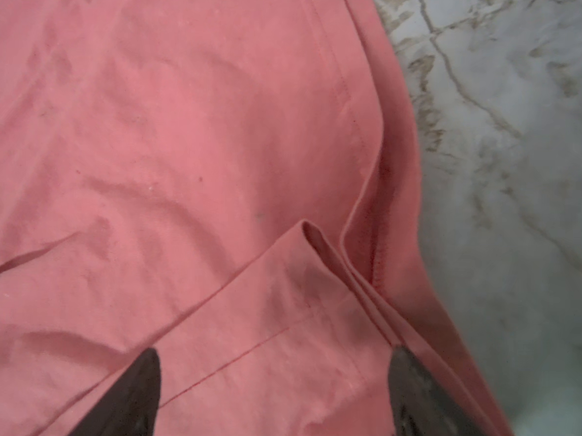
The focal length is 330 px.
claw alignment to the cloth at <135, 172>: 0.078 m to the left, 0.002 m up
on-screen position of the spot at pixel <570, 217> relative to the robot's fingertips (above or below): above
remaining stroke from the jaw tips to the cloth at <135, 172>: 0.111 m
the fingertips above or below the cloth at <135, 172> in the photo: below
